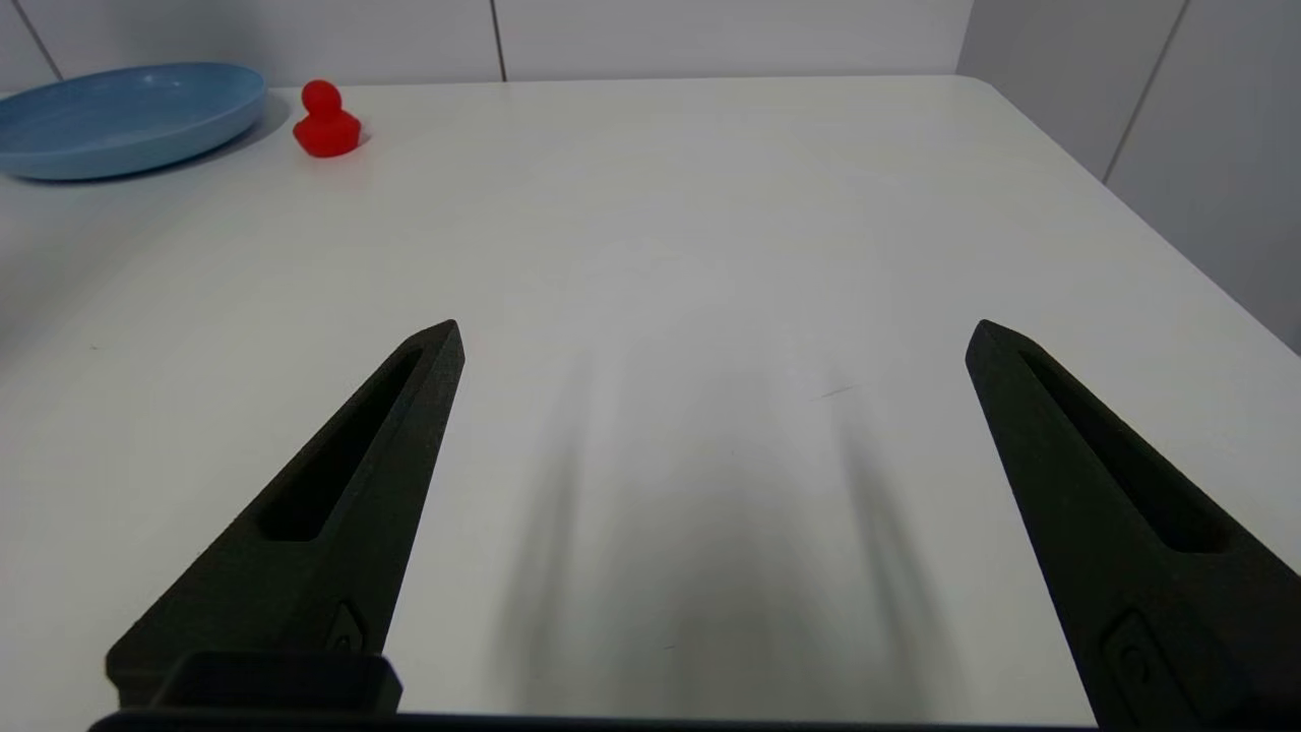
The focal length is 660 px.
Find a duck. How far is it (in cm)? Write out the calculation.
Location: (327, 123)
Opposite edges: (297, 139), (343, 108)
Apparent span = sqrt((343 - 297)^2 + (139 - 108)^2) = 55 px
Physical span ≈ 3.8 cm
Distance from the camera = focal length * physical span / apparent span = 660 * 3.8 / 55 = 45.6 cm
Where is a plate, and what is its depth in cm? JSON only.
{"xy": [122, 117], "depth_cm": 50.5}
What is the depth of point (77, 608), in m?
0.203
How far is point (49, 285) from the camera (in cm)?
34.1
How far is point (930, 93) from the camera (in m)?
0.528
